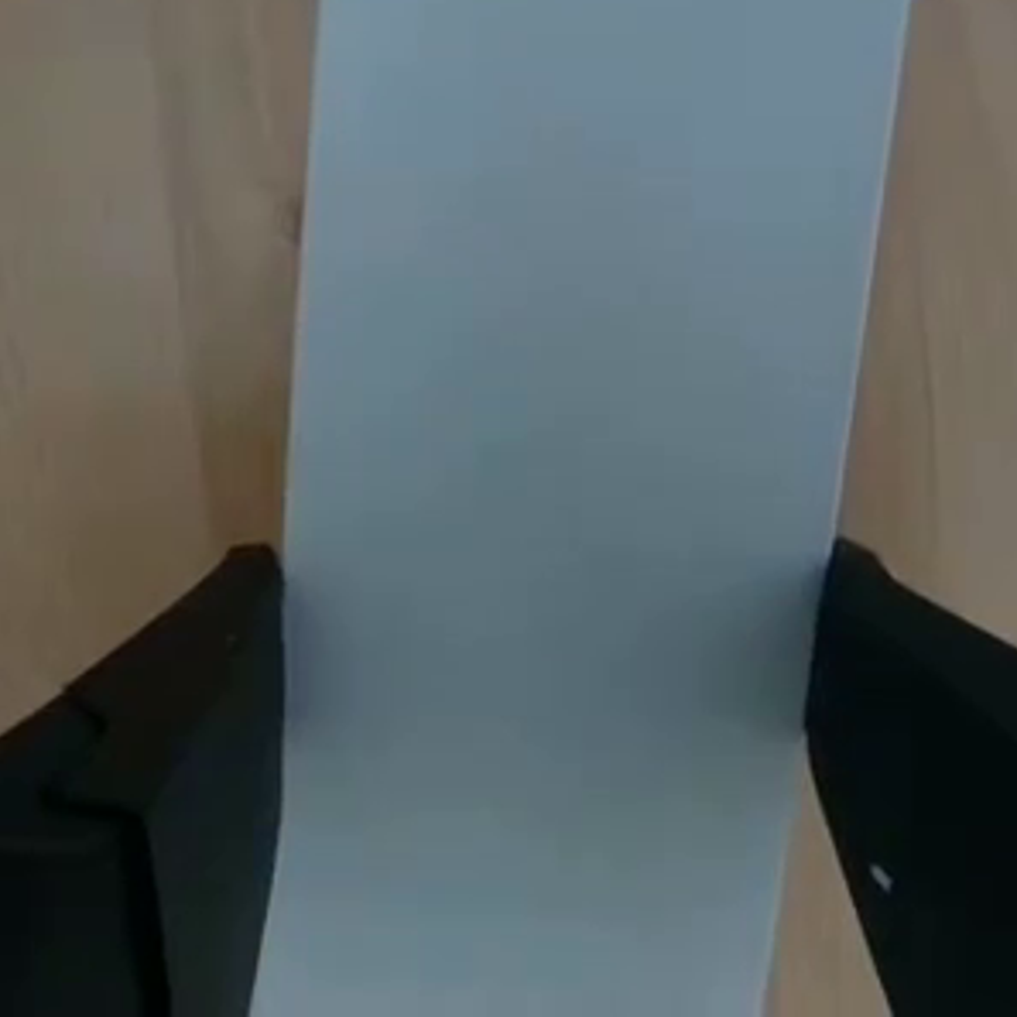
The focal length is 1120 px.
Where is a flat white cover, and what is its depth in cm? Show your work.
Pixel: (607, 231)
Edge pixels: (297, 379), (847, 418)
Size in the image = sqrt((847 - 297)^2 + (418 - 379)^2) = 551 px
Real size ≈ 4.8 cm
Distance from the camera = focal length * real size / size in the image = 1120 * 4.8 / 551 = 9.8 cm
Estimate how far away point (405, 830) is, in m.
0.104
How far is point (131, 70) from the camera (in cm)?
13.3
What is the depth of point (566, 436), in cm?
9.8
